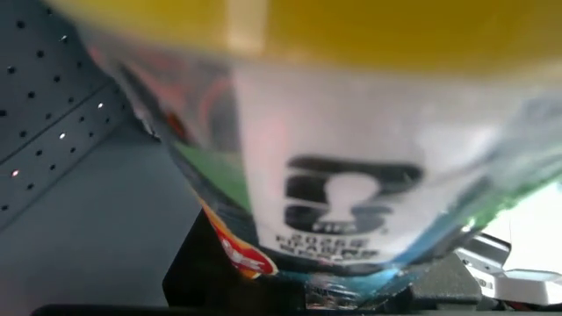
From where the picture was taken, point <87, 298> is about 21.8 centimeters away.
